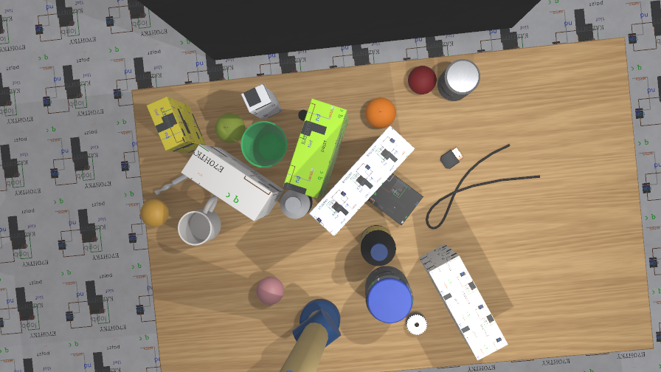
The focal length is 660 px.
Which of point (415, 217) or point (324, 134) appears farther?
point (415, 217)

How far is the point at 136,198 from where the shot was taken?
2347 mm

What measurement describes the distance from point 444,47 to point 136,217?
1230 mm

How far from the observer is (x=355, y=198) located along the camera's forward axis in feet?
3.557

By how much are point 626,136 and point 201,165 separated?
2.770 ft

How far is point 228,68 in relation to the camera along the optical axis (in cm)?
232.4

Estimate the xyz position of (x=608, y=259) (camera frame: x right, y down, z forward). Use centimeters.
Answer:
(56.5, 14.9, 134.7)

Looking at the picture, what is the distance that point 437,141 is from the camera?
1.358m

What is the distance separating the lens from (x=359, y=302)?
53.99 inches

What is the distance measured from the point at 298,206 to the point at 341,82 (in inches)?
11.31

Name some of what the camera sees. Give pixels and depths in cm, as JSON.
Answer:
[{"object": "box", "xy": [175, 125], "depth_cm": 121.5}, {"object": "cup", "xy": [264, 144], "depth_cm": 137.0}]

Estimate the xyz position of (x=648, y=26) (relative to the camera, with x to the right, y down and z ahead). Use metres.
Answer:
(1.079, -0.543, 2.258)

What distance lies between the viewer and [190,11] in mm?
1658

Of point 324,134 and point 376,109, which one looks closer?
point 324,134

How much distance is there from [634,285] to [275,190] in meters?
0.751

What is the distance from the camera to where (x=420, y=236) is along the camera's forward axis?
136.3 centimetres

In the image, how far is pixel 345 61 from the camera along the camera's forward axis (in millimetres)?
2305

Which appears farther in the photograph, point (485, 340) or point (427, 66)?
point (427, 66)
